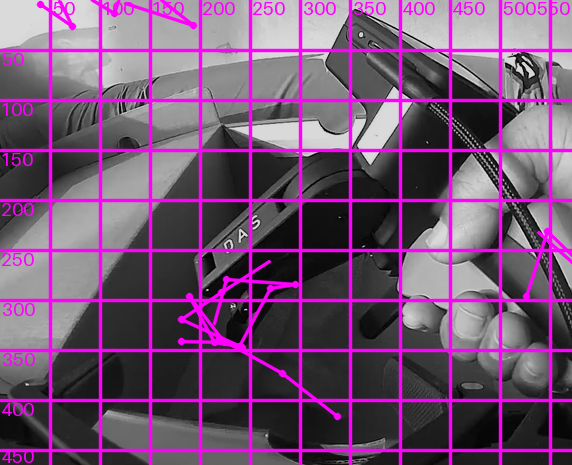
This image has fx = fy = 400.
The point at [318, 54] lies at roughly 17.9 inches from the camera.
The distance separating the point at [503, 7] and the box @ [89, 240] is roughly 22.1 inches.
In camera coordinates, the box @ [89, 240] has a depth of 9.3 inches.
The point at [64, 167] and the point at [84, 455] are 18.1 inches apart.
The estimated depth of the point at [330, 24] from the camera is 18.4 inches.
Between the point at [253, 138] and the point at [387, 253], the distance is 10.3 inches.
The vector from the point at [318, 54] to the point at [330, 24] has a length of 2.3 inches.
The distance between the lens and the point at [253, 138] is 15.7 inches.
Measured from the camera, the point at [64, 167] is 17.2 inches away.
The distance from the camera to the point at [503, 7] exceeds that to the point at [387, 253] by 10.0 inches.
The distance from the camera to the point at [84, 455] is 2.3 inches.
